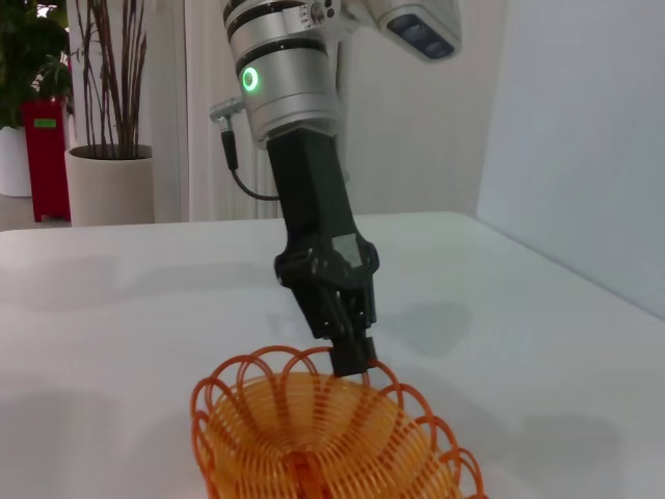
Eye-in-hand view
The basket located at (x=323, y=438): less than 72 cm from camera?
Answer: Yes
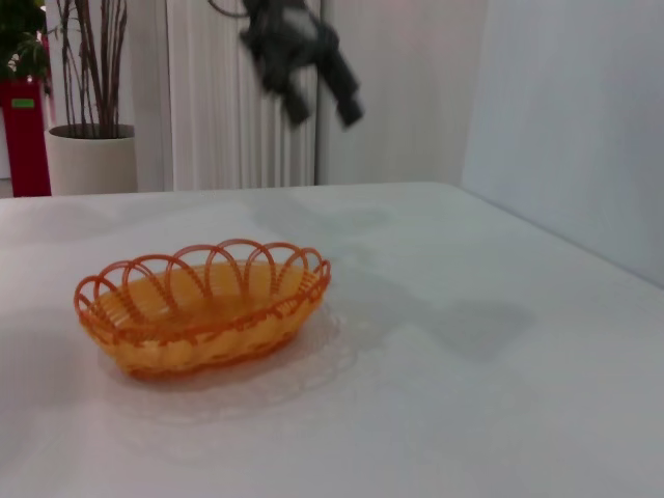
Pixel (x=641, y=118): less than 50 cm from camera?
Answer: No
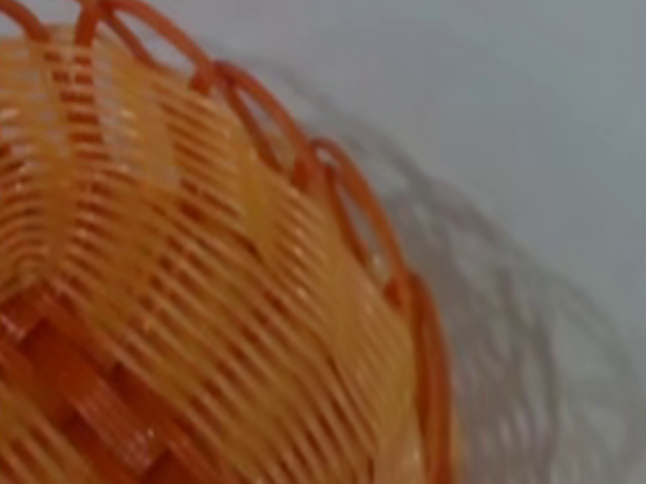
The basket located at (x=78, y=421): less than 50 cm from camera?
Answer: Yes
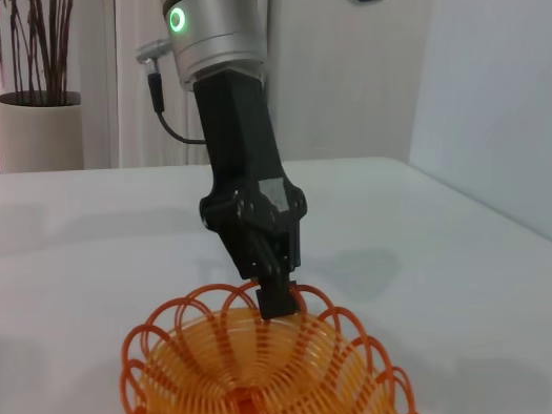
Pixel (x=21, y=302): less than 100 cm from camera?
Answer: Yes
